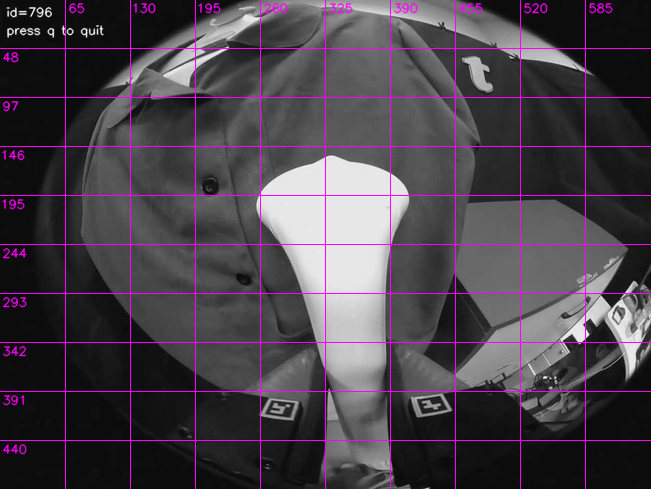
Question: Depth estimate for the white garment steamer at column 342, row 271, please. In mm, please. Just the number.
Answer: 112

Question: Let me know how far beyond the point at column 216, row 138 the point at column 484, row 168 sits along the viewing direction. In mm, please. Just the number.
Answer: 696

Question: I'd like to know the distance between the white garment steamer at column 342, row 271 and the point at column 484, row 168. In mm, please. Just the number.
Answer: 1170

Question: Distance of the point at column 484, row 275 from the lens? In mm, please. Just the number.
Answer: 255

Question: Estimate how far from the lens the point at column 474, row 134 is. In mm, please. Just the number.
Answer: 152

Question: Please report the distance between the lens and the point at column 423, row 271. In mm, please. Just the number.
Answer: 217

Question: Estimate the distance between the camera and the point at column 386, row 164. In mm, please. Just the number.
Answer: 168

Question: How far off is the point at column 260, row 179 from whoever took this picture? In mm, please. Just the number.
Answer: 155

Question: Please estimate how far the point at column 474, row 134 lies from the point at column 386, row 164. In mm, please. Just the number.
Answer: 108

